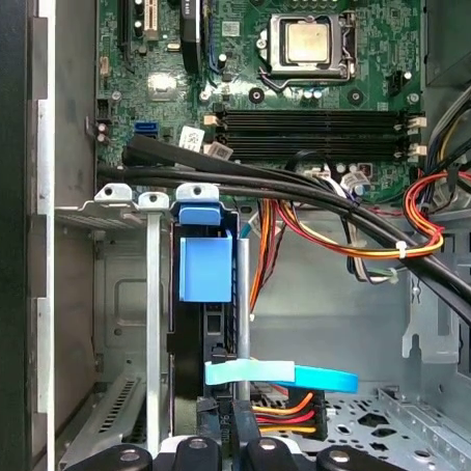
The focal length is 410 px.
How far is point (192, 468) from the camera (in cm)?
10.1
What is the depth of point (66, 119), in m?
0.242
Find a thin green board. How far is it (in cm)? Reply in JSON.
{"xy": [388, 23], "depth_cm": 31.0}
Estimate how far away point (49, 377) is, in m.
0.157
